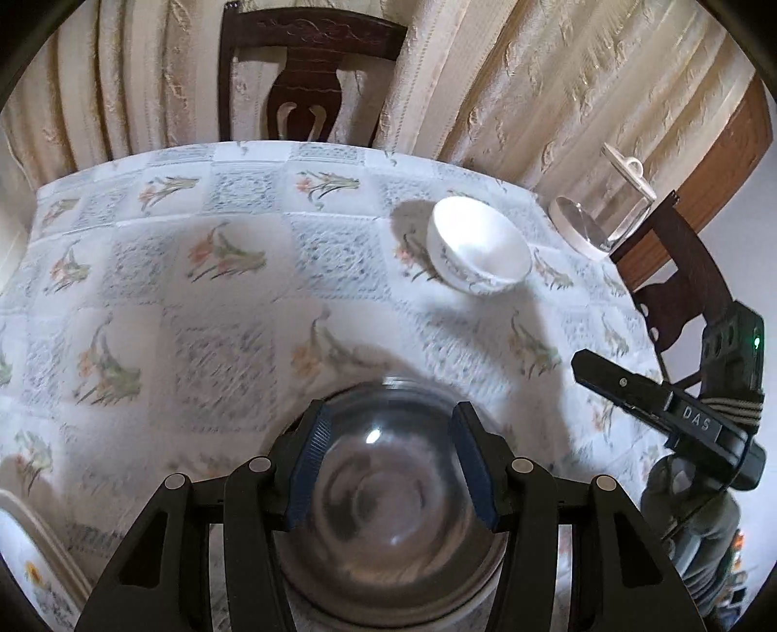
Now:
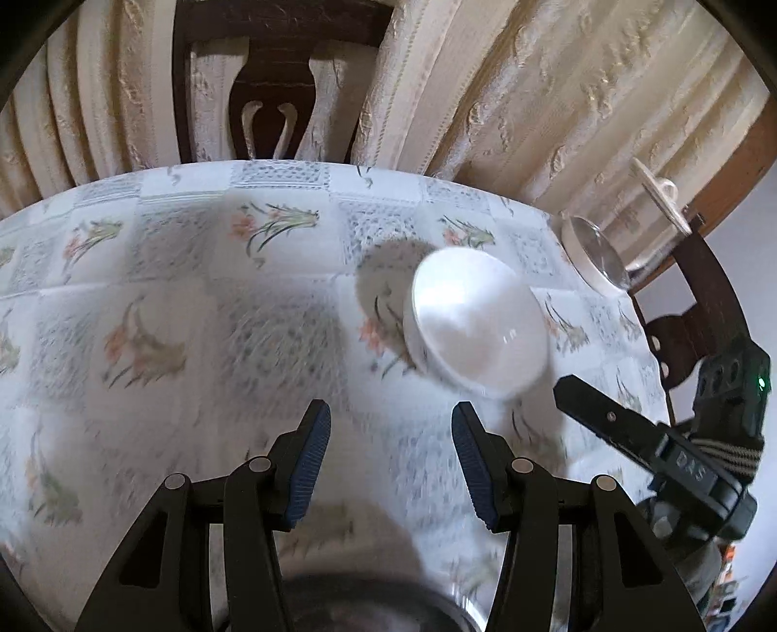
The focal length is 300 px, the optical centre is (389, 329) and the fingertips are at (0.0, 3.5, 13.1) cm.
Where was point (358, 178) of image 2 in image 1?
[385, 159]
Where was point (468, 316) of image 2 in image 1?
[477, 239]
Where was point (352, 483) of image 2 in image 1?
[394, 346]
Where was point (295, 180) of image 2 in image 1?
[340, 157]
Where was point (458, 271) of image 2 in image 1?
[467, 211]
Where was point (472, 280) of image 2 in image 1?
[477, 219]
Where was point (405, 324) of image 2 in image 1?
[428, 243]
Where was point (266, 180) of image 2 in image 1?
[318, 156]
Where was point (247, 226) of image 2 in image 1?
[306, 184]
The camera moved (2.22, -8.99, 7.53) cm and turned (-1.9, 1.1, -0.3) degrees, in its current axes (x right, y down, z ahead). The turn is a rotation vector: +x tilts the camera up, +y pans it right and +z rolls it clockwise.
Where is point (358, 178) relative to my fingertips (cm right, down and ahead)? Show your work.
In image 1: (385, 159)
Lens distortion: too large to triangulate
Depth by eye ≈ 28.3 cm
Right of the camera ≈ -3.2 cm
Down from the camera ≈ -15.7 cm
Offset = (right, down, depth) − fingertips = (-3.2, -15.7, 28.3) − (0.0, 3.5, 13.1) = (-3.2, -19.2, 15.2) cm
Would the fingertips close on that exact spot? no
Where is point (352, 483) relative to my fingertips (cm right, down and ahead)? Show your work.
In image 1: (394, 346)
Lens distortion: too large to triangulate
Depth by eye ≈ 17.0 cm
Right of the camera ≈ -2.3 cm
Down from the camera ≈ 9.7 cm
Offset = (right, down, depth) − fingertips = (-2.3, 9.7, 17.0) − (0.0, 3.5, 13.1) = (-2.3, 6.2, 3.9) cm
Would the fingertips close on that exact spot? no
